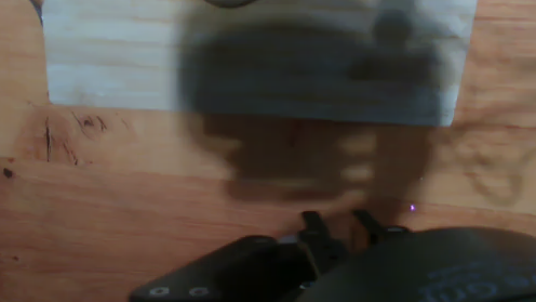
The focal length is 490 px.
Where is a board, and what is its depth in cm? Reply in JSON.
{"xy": [343, 51], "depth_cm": 39.0}
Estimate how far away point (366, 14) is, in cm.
38.1
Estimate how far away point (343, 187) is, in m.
0.448
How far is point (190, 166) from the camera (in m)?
0.439
